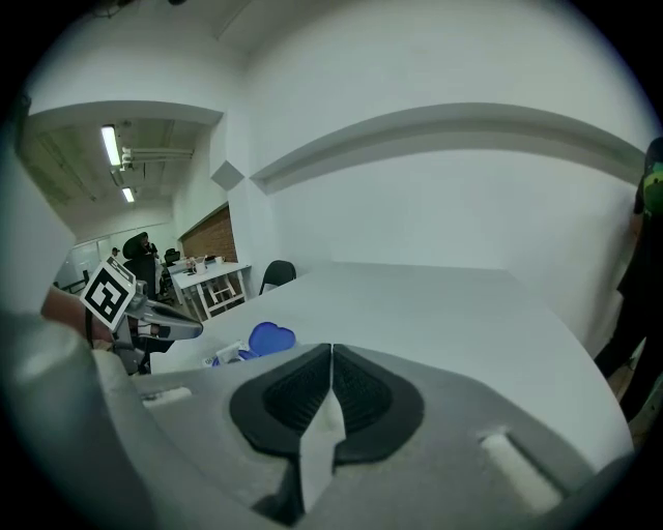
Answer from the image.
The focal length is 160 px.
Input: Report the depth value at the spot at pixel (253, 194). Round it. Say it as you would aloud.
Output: forty-four inches
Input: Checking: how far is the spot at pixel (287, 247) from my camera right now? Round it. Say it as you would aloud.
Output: forty-nine inches
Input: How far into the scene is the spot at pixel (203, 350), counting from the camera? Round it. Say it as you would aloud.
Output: eleven inches
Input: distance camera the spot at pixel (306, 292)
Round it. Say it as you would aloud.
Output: twenty-three inches
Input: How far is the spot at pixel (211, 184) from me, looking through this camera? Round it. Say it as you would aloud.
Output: sixty inches
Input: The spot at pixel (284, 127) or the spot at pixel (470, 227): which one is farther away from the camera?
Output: the spot at pixel (284, 127)
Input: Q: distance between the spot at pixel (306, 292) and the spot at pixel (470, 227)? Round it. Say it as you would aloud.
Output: thirty-one inches
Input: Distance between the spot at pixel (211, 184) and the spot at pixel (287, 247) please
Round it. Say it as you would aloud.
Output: fifty-eight inches
